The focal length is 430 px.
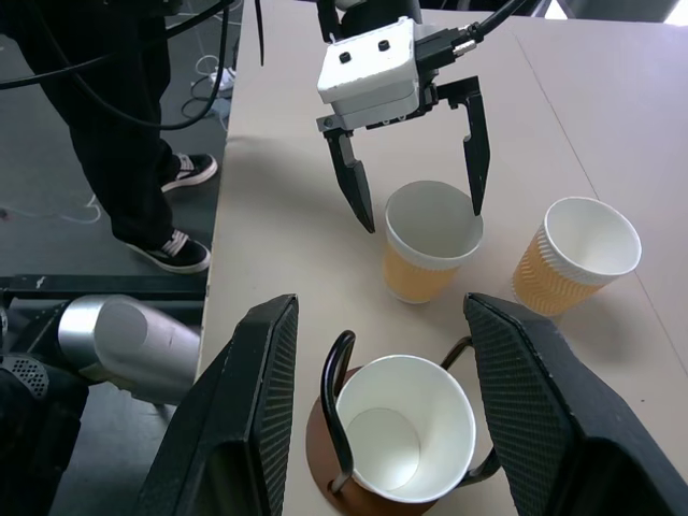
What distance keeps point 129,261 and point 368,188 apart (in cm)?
119.2

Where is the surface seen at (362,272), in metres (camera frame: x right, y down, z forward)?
(0.022, 0.012, 0.373)

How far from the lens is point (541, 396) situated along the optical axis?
65 mm

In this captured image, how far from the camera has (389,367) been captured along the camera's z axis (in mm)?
250

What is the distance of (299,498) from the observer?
27.2 centimetres

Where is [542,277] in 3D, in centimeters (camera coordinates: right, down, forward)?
(16.2, 1.5, 33.3)

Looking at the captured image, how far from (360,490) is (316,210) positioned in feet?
0.795

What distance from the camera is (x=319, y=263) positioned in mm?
376

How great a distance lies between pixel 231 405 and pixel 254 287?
30.0cm

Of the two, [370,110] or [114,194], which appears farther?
[114,194]

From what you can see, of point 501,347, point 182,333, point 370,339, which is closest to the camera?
point 501,347

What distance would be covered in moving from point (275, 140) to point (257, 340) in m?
0.410

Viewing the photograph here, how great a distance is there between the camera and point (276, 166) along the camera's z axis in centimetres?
43.7

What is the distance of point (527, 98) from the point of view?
529mm

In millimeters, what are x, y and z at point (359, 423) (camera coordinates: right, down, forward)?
(15, 117, 302)

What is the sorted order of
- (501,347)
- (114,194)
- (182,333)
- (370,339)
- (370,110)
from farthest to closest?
(114,194) > (182,333) > (370,339) > (370,110) > (501,347)

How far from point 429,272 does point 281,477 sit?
0.815 feet

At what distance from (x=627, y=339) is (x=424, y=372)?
0.225 metres

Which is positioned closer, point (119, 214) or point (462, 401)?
point (462, 401)

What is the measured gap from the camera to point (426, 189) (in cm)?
32.3

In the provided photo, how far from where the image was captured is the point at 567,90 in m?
0.546

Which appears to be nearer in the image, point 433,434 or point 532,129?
point 433,434

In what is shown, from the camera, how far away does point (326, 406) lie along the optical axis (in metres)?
0.191
